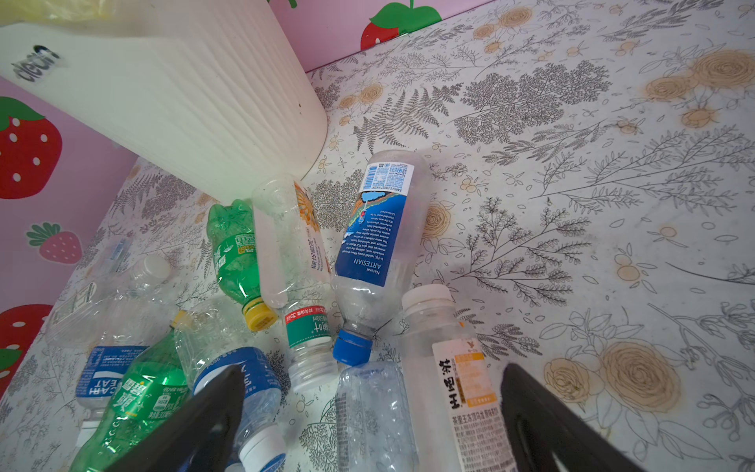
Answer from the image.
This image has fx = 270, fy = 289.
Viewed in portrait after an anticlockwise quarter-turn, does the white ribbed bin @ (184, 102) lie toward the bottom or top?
Bottom
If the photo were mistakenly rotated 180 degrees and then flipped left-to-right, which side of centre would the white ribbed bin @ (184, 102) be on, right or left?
Left
